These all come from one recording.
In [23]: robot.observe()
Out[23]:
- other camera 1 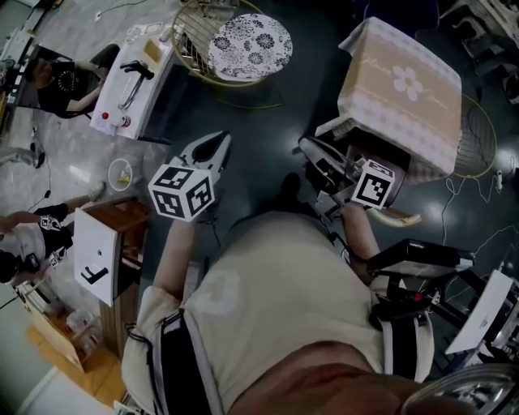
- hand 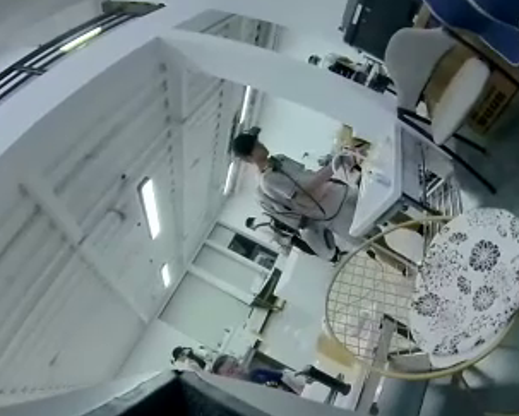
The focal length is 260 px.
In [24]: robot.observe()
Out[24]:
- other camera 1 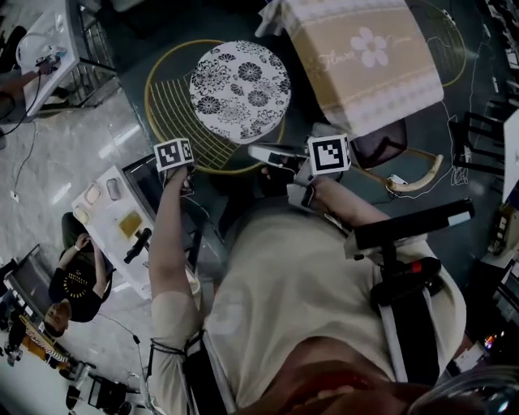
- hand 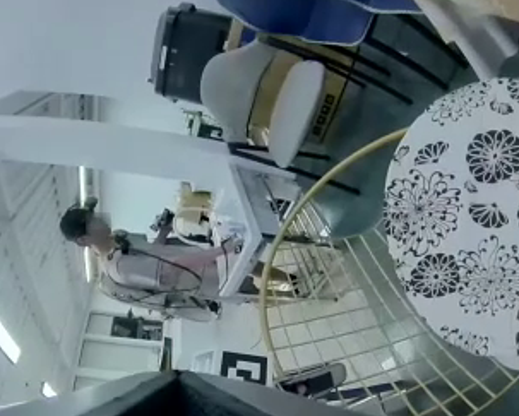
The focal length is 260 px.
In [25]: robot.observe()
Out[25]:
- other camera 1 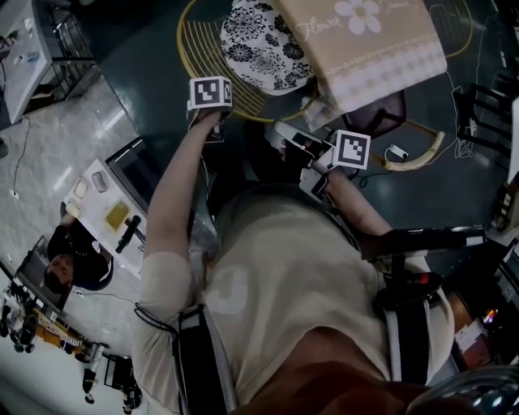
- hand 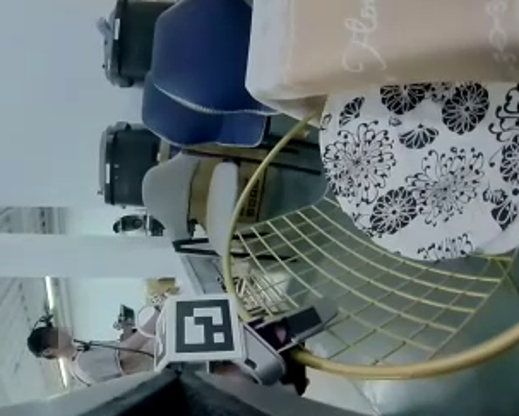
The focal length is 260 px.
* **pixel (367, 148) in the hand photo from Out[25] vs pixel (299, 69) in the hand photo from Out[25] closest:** Pixel (299, 69) in the hand photo from Out[25]
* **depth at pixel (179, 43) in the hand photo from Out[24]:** 1.4 metres
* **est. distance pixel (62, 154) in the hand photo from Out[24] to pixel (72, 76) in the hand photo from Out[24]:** 1.0 metres
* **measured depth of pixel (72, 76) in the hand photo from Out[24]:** 1.8 metres
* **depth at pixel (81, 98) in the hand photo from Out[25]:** 1.8 metres
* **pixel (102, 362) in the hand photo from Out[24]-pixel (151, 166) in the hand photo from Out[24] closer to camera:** Pixel (151, 166) in the hand photo from Out[24]
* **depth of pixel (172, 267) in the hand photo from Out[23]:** 4.8 metres
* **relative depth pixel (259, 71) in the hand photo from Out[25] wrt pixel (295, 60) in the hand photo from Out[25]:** 0.1 metres
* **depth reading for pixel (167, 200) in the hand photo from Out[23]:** 3.9 metres
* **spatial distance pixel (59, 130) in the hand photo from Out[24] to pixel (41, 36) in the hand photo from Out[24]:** 1.2 metres
